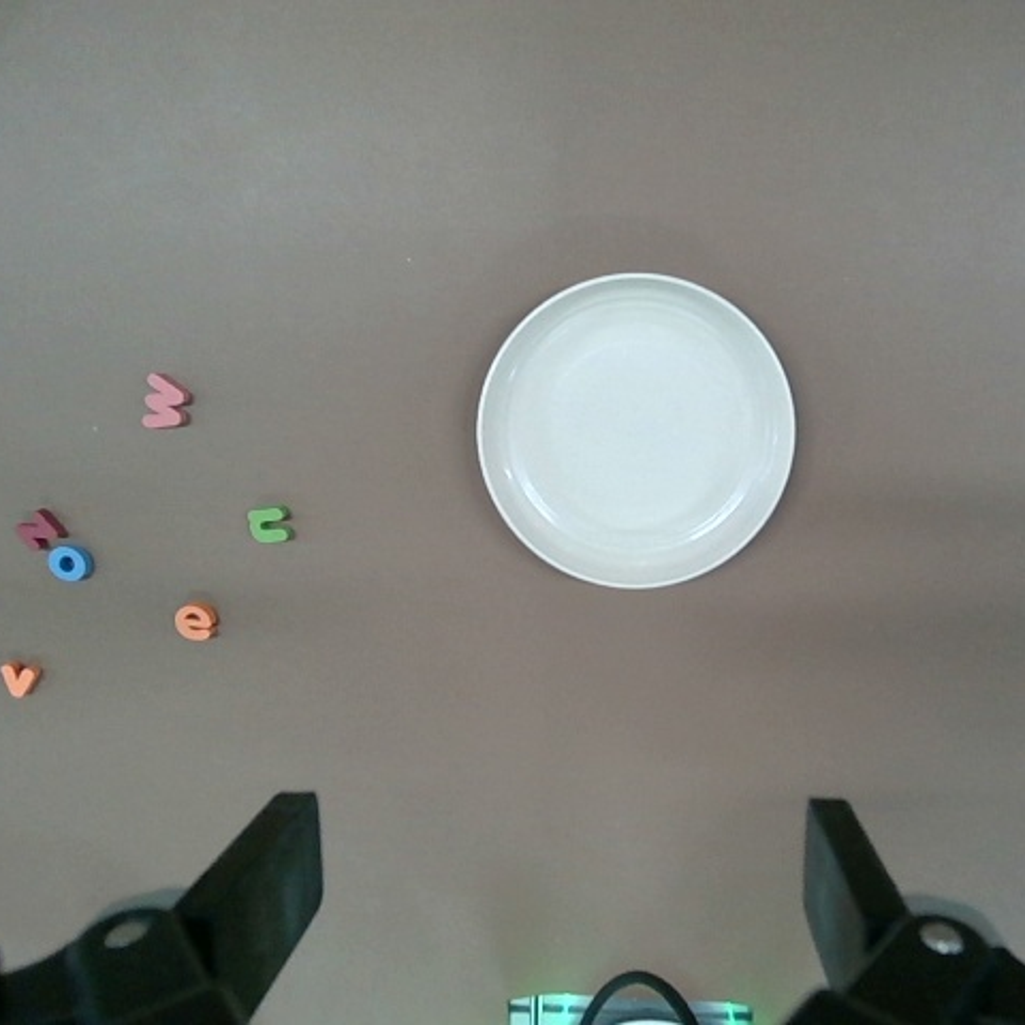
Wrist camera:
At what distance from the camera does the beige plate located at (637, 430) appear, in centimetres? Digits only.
53.7
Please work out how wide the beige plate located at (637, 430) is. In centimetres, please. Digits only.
19.9
